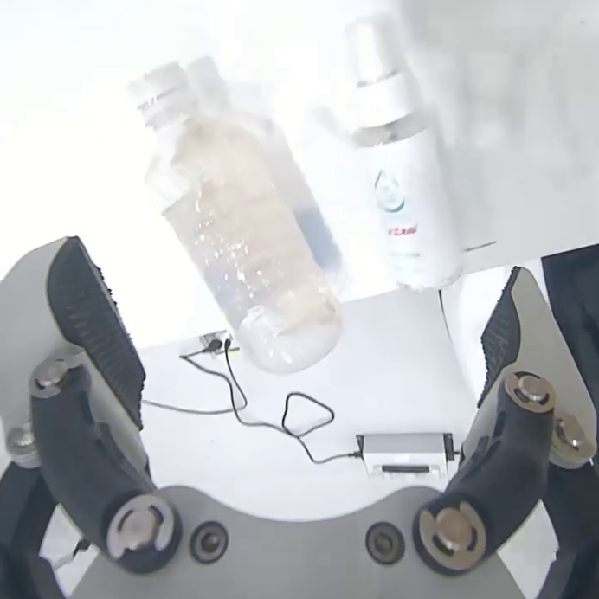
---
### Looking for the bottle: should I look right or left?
right

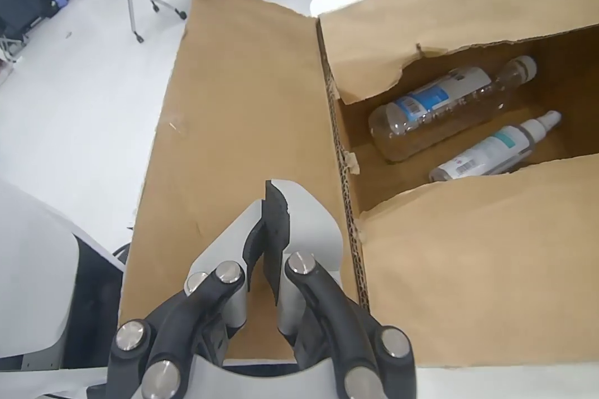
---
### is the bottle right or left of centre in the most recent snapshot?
right

